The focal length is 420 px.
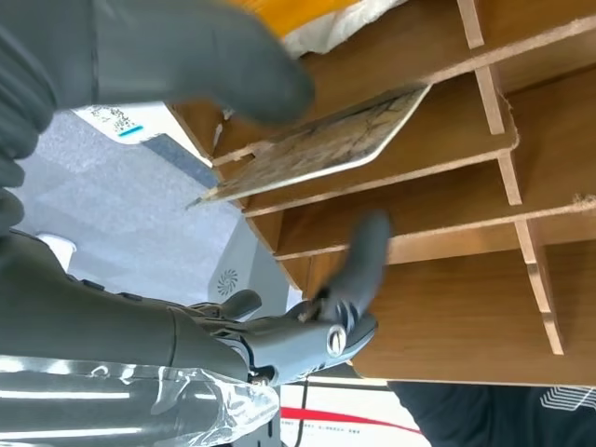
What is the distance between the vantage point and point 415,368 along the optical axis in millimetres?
194

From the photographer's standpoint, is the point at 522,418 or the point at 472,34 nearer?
the point at 472,34

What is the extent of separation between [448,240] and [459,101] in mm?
86

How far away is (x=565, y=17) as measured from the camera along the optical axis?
0.10 metres

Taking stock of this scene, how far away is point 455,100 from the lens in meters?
0.13

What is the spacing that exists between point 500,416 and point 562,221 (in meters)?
0.64

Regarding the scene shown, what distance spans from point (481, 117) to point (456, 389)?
25.34 inches

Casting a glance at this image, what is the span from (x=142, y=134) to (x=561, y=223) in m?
0.21

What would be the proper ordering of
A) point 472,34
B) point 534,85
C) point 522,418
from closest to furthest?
point 472,34, point 534,85, point 522,418

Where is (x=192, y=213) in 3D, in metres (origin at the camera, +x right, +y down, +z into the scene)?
(-0.540, -0.050, 2.115)

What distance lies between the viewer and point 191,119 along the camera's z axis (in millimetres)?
149

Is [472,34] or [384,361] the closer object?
[472,34]

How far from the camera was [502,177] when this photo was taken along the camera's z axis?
122mm

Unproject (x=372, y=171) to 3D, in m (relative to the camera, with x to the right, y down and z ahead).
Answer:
(0.024, -0.017, 0.137)

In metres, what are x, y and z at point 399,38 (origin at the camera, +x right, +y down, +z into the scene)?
(0.031, -0.056, 0.125)

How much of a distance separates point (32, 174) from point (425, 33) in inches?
90.32

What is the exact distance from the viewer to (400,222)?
5.89 inches

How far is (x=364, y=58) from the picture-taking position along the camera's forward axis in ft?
0.43

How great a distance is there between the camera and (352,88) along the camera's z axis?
0.13 metres

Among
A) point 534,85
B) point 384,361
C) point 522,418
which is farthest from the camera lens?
point 522,418

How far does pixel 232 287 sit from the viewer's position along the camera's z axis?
50.84 inches

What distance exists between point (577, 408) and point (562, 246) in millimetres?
671
